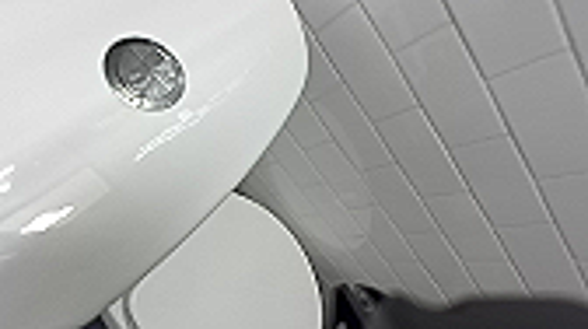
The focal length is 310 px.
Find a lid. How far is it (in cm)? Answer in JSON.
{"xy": [229, 281], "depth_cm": 63.0}
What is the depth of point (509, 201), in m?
0.43
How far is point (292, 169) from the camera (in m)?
0.64
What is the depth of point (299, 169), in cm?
62.7
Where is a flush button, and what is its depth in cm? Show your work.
Pixel: (145, 75)
Endpoints: (121, 97), (166, 52)
Span in pixels = sqrt((166 - 121)^2 + (97 - 52)^2) = 64 px
Physical span ≈ 4.9 cm
Distance = focal length * physical span / span in pixels = 310 * 4.9 / 64 = 23.7 cm
